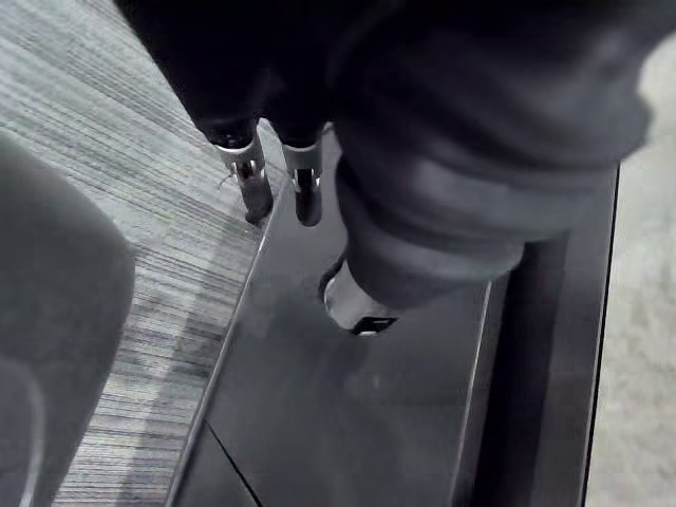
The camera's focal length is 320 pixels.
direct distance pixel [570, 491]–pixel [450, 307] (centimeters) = 8.3
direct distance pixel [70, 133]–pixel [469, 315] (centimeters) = 61.6
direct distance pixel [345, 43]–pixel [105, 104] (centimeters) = 62.7
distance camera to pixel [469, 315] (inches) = 6.2
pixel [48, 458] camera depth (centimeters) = 17.4
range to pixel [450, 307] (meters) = 0.167
